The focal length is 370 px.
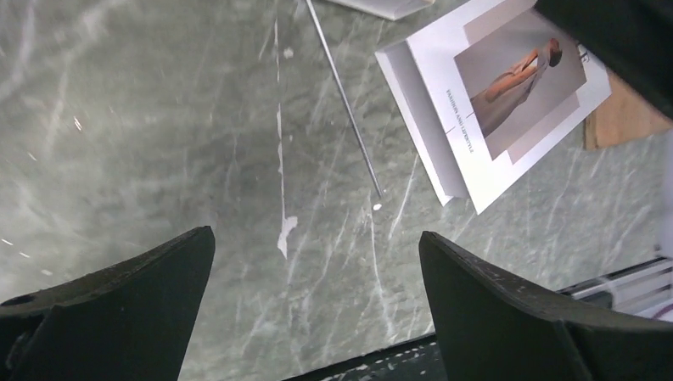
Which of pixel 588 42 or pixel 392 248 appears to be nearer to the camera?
pixel 588 42

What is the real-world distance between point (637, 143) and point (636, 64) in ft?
1.506

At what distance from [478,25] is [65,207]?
316mm

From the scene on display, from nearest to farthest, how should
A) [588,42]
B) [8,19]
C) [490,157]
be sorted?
[588,42], [8,19], [490,157]

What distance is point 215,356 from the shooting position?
0.264 meters

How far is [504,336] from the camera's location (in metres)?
0.078

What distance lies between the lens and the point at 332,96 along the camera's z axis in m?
0.285

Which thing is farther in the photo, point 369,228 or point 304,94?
point 369,228

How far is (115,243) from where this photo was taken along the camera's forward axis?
227 mm

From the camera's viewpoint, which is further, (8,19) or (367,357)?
(367,357)

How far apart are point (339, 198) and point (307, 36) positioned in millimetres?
125

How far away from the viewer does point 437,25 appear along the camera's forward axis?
272 millimetres

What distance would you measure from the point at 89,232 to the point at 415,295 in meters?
0.270

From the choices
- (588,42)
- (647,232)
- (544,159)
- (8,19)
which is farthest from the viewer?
(647,232)

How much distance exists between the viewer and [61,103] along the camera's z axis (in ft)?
0.677

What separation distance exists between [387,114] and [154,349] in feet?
0.835

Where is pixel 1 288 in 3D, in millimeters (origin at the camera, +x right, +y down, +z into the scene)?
(-191, 56, 202)

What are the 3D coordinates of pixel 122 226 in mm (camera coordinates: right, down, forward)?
(-135, 23, 227)

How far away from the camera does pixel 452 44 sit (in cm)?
28.0

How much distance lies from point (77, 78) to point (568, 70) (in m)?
0.396

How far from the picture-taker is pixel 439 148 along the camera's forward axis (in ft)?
1.041

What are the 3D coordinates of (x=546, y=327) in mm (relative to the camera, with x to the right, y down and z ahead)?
(36, 24, 64)

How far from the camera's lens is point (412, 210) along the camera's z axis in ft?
1.095
